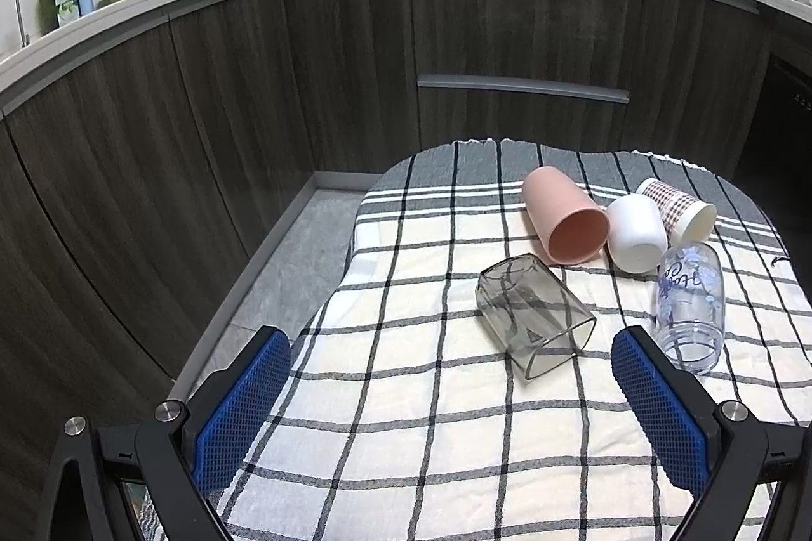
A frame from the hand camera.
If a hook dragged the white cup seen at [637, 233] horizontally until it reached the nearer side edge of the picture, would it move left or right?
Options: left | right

right

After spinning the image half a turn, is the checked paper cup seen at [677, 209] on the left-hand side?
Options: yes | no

yes

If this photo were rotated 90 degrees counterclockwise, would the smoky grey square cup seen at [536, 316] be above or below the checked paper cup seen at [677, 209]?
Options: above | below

below

